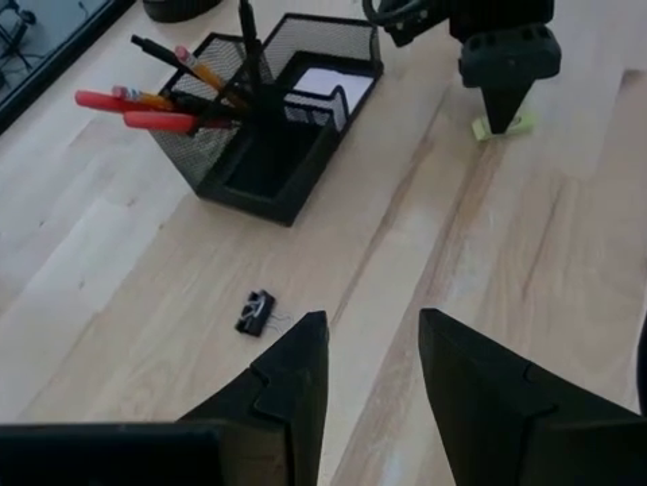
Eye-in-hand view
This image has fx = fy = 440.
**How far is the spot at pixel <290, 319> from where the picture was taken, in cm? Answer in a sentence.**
The spot at pixel <290, 319> is at a depth of 33.0 centimetres.

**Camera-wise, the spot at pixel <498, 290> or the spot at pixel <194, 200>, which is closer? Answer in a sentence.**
Comparing the spot at pixel <498, 290> and the spot at pixel <194, 200>, the smaller distance from the camera belongs to the spot at pixel <498, 290>.

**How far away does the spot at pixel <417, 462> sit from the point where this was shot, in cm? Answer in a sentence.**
Seen from the camera, the spot at pixel <417, 462> lies at a depth of 26.2 centimetres.

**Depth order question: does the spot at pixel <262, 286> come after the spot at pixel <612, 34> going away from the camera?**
nope

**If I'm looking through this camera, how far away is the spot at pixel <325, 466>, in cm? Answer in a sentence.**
The spot at pixel <325, 466> has a depth from the camera of 27.2 centimetres.

